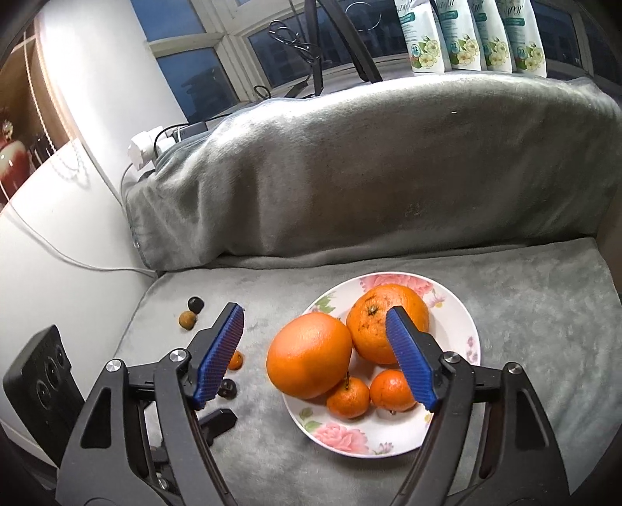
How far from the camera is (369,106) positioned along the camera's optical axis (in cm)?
17.9

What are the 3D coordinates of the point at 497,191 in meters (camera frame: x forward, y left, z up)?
(0.189, -0.192, 0.056)

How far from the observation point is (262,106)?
237mm

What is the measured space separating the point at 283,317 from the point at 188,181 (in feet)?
0.71

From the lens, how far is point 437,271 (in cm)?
24.7

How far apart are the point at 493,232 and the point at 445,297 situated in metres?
0.11

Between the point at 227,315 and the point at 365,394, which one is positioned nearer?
the point at 227,315

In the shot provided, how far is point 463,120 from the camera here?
0.515 feet

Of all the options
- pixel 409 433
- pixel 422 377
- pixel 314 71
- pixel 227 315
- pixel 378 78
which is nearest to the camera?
pixel 422 377

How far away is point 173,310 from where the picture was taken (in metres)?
0.37

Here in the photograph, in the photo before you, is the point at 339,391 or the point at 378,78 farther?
the point at 378,78

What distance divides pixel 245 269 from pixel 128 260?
0.31m

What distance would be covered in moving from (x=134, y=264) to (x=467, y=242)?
62.2 cm

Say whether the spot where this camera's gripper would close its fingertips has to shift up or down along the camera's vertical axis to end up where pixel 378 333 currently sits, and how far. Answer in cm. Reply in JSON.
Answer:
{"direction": "down", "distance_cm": 3.1}

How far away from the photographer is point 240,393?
22.4cm

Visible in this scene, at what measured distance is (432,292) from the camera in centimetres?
20.7

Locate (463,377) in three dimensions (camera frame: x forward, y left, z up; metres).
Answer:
(0.058, -0.049, -0.043)

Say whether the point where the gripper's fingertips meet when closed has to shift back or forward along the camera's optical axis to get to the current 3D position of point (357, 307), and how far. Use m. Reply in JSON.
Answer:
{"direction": "forward", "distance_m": 0.069}

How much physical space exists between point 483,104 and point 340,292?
0.23m

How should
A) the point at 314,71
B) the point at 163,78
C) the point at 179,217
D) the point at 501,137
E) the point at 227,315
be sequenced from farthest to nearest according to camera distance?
the point at 163,78
the point at 179,217
the point at 314,71
the point at 501,137
the point at 227,315

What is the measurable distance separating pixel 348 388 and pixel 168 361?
0.482 feet

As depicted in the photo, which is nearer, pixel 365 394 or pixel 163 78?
pixel 365 394

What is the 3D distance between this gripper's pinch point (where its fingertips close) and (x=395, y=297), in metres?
0.09

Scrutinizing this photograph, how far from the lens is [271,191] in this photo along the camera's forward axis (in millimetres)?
271

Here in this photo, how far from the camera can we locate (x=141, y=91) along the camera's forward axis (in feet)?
1.32

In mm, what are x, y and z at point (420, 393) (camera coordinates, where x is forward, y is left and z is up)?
(67, -38, -52)

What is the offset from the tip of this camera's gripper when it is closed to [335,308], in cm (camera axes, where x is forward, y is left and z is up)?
(11.5, -2.2, -3.0)
